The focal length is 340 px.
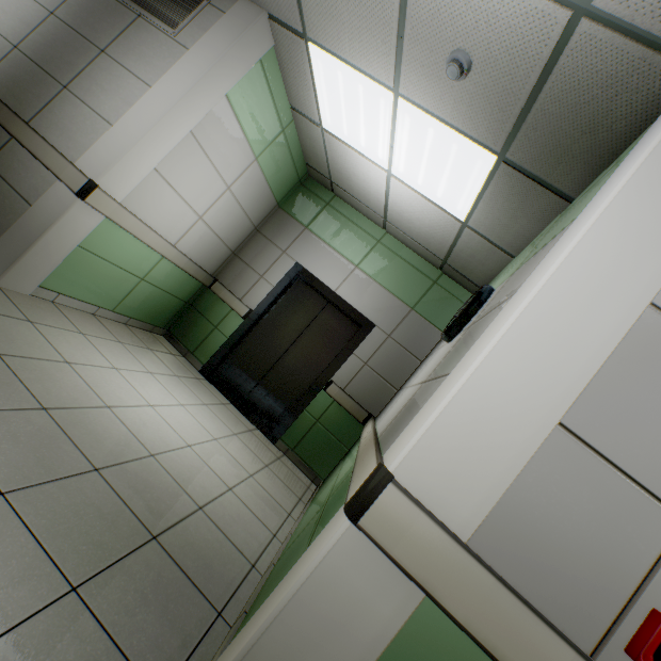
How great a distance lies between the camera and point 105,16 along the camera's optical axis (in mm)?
3282

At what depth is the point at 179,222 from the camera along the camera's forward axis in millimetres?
3911

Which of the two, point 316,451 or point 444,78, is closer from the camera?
point 444,78

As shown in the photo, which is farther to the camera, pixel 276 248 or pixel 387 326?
pixel 276 248

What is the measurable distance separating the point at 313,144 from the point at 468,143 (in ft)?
7.75

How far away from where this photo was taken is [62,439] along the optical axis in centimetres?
191

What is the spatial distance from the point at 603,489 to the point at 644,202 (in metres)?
0.95

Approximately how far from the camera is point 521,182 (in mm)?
2593

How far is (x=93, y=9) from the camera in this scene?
332 centimetres

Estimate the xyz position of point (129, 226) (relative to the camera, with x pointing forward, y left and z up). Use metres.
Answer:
(3.39, 1.98, 1.03)

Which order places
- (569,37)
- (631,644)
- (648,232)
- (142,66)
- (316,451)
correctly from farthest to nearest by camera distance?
(316,451) > (142,66) > (569,37) > (648,232) > (631,644)

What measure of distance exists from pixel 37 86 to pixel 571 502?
4.94 meters

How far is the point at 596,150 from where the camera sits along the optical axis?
6.64 feet

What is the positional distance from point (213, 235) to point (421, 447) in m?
4.22

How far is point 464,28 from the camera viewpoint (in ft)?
6.54

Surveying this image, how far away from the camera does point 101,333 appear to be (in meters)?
3.54

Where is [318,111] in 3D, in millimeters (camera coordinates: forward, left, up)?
(3750, 133, 2416)

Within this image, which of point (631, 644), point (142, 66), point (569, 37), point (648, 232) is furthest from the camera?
point (142, 66)

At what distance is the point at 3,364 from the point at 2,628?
1.57m

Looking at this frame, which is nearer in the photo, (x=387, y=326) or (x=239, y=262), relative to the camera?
(x=387, y=326)

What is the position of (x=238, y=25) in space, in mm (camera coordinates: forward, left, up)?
(3045, 822, 2730)

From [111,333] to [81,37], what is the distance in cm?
285

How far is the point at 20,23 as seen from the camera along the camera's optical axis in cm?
339
